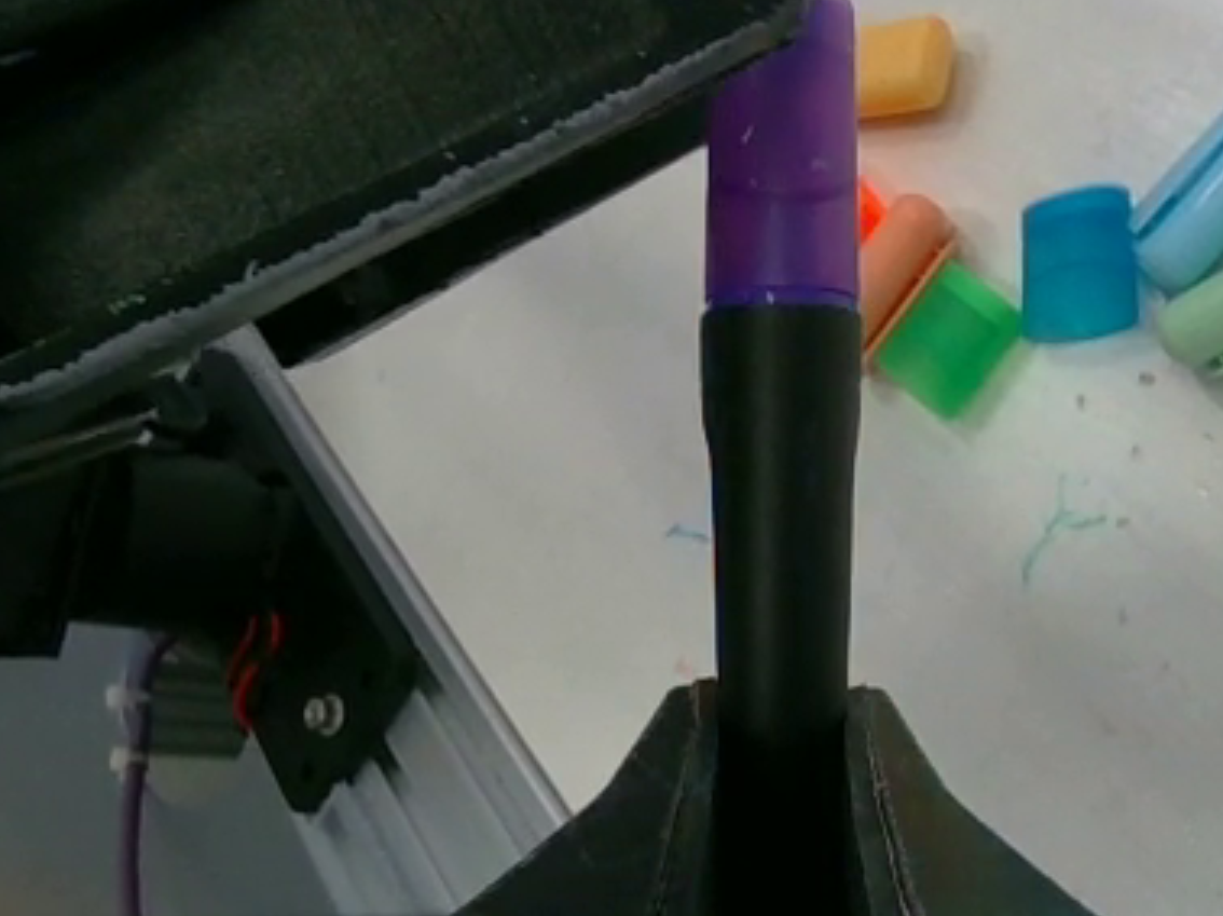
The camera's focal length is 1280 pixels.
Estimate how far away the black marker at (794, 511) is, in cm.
12.9
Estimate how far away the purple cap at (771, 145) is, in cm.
12.4
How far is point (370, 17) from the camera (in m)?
0.10
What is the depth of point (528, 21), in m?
0.10
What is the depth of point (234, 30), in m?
0.10
